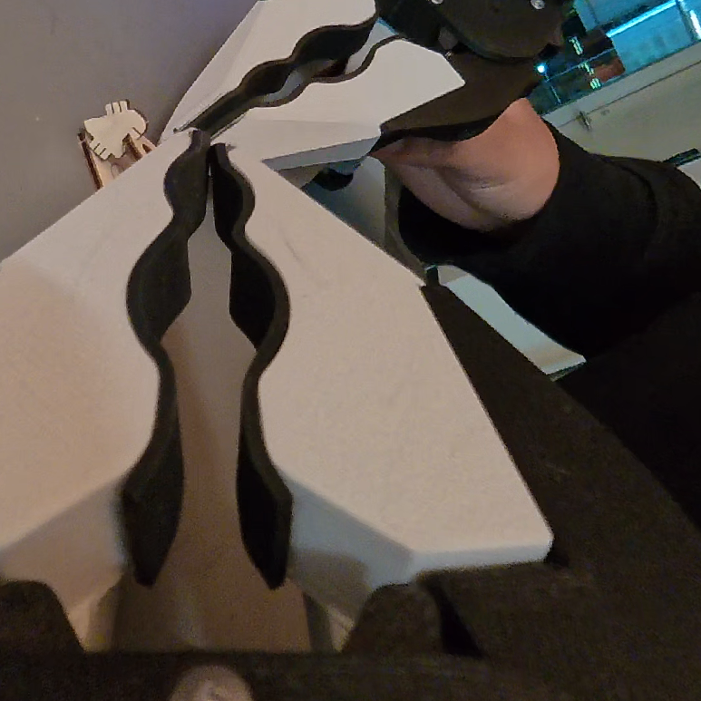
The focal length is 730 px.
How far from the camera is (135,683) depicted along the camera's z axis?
0.181ft

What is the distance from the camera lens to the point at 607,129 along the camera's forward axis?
12.404ft

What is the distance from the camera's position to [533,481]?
0.078m

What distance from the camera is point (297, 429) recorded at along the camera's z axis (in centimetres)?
7.8

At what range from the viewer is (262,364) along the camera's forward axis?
91mm

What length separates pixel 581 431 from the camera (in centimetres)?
8.4

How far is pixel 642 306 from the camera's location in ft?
1.335

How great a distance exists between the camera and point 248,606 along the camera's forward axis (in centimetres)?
19.5
